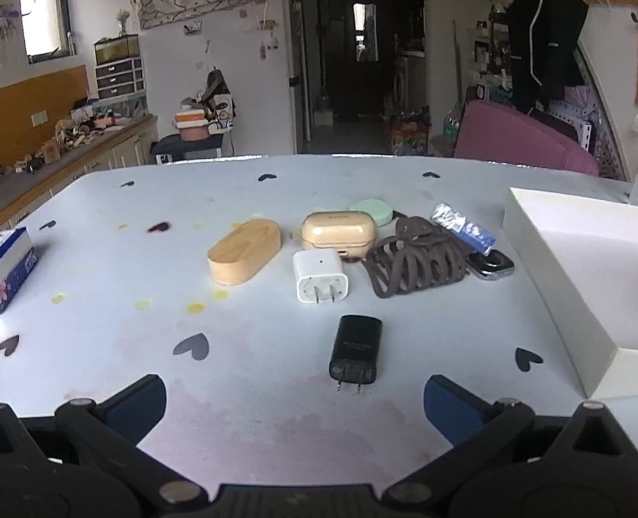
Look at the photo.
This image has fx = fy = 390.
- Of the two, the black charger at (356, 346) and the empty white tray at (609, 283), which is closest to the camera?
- the black charger
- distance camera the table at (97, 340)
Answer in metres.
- roughly 0.281 m
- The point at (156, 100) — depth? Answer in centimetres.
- roughly 270.4 cm
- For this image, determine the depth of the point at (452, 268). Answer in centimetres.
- roughly 32.7 cm
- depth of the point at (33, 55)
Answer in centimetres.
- roughly 198.0 cm
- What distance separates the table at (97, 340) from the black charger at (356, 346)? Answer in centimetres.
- roughly 21.0 cm
